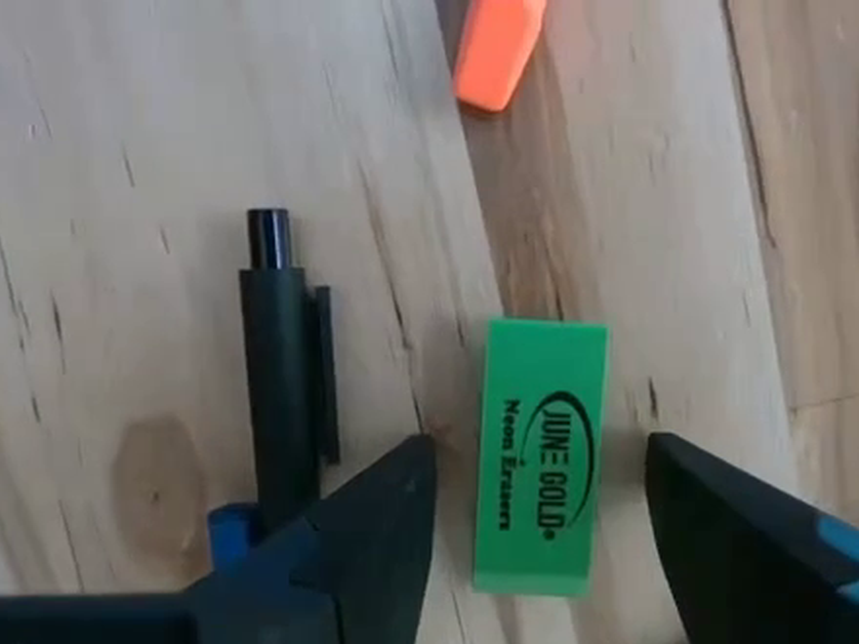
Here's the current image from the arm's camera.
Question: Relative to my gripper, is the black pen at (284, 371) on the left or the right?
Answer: left

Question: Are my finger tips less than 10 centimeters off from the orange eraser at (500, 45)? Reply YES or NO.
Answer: YES

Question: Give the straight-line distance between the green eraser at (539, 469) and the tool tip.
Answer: 1.7 centimeters

